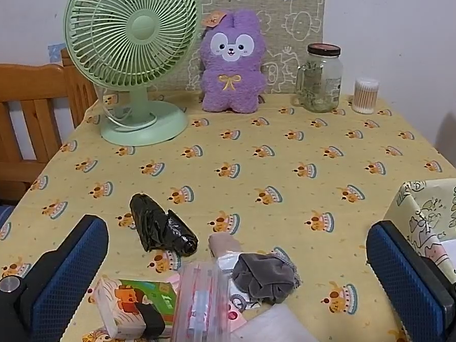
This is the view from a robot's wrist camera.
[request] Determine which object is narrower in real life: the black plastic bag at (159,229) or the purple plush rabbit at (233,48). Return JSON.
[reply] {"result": "black plastic bag"}
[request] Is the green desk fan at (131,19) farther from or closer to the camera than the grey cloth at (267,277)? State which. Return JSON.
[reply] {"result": "farther"}
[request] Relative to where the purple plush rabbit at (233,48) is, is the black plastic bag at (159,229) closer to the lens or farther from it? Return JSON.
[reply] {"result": "closer"}
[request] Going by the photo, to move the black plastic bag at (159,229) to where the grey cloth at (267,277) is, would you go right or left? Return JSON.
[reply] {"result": "right"}
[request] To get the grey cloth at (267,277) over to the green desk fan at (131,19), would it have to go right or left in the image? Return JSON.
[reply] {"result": "left"}
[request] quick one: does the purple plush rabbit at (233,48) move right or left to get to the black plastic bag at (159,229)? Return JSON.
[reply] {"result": "left"}
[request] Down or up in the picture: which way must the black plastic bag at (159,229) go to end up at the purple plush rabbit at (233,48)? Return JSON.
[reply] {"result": "up"}
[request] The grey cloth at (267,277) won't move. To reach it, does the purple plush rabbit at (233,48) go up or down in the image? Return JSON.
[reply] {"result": "down"}
